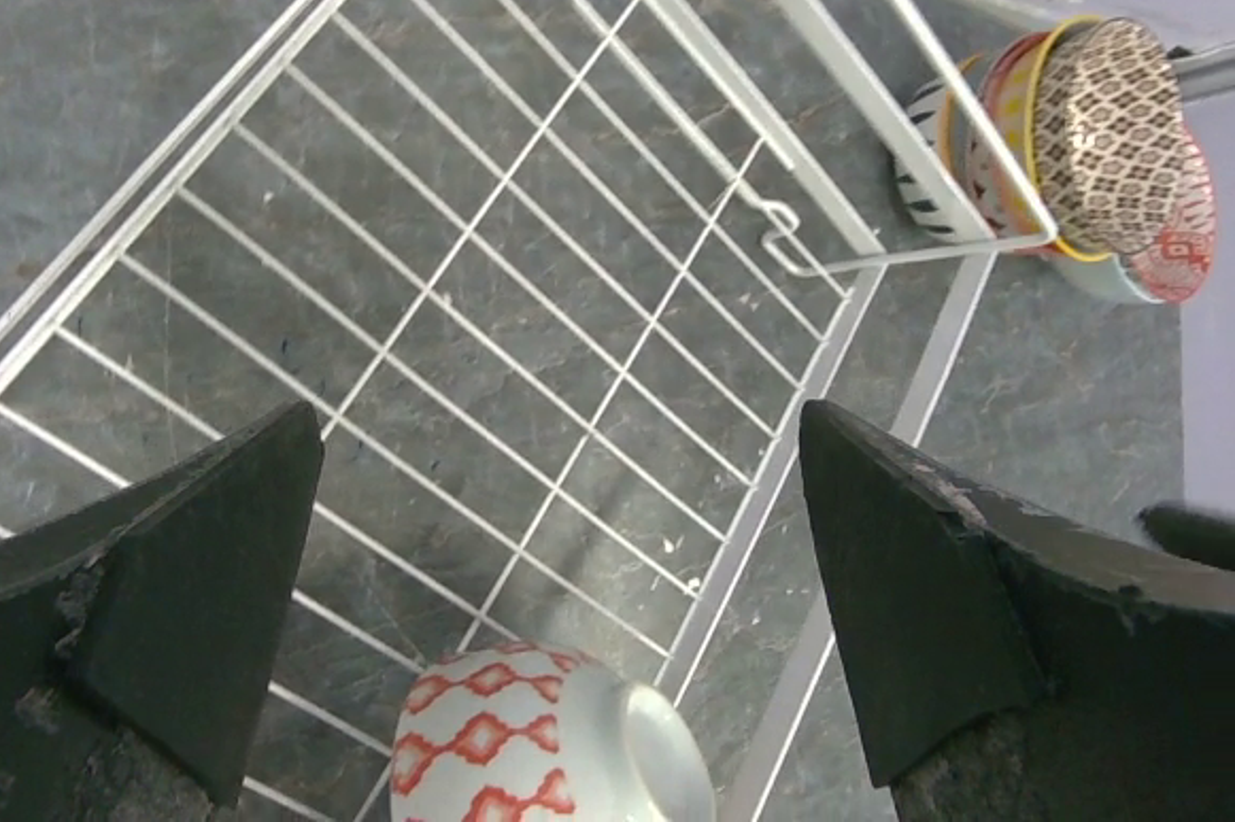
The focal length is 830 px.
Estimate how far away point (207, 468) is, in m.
0.110
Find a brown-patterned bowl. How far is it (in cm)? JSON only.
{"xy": [1110, 143], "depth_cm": 39.4}
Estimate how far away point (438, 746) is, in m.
0.231
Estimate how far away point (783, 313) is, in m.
0.437
